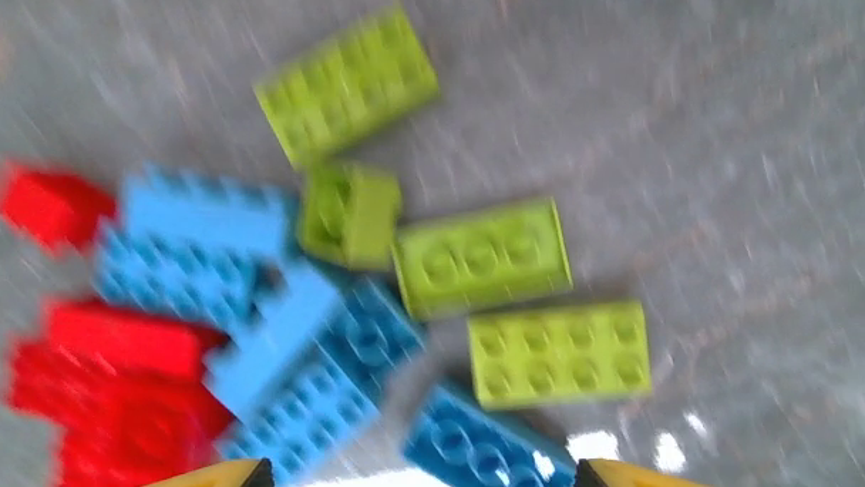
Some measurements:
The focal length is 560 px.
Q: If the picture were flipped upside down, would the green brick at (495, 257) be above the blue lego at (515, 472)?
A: no
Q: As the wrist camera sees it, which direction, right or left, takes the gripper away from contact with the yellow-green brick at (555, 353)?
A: left
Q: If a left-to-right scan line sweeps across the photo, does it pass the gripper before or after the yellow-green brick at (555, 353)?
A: before
